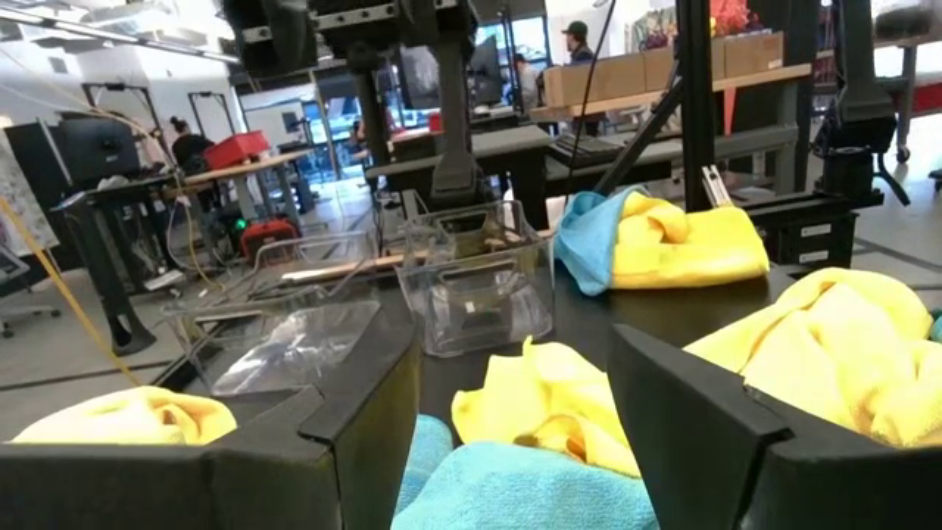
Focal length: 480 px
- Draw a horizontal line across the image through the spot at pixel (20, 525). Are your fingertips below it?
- no
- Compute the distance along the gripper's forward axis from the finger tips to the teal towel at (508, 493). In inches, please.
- 3.0in
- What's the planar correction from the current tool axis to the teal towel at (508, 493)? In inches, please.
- 0.2in right, 4.7in down
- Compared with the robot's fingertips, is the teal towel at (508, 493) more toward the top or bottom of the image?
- bottom
